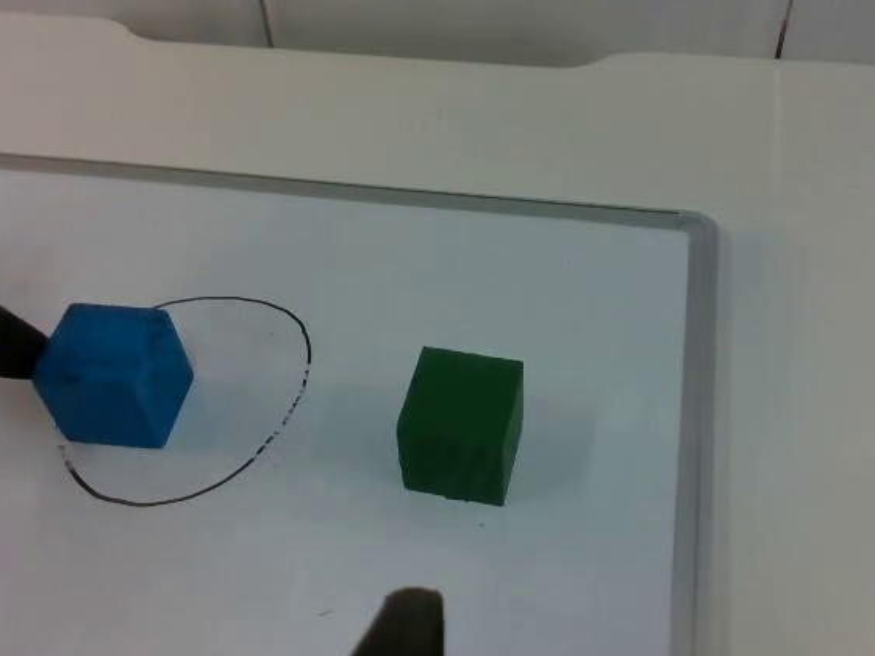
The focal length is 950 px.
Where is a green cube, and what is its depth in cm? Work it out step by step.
Location: (463, 408)
Edges: (448, 496), (470, 354)
Span in the image = √((470 - 448)² + (496 - 354)²) = 144 px
True span ≈ 6.6 cm
Depth = focal length × true span / span in the image = 950 × 6.6 / 144 = 43.5 cm
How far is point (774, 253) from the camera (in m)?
0.550
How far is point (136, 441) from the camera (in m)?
0.460
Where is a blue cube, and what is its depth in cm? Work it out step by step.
Location: (113, 378)
Edges: (35, 369), (191, 381)
Span in the image = √((191 - 35)² + (381 - 369)²) = 156 px
True span ≈ 7.5 cm
Depth = focal length × true span / span in the image = 950 × 7.5 / 156 = 45.7 cm
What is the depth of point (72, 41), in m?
0.738
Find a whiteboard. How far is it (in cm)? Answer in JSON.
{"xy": [196, 620], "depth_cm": 40.4}
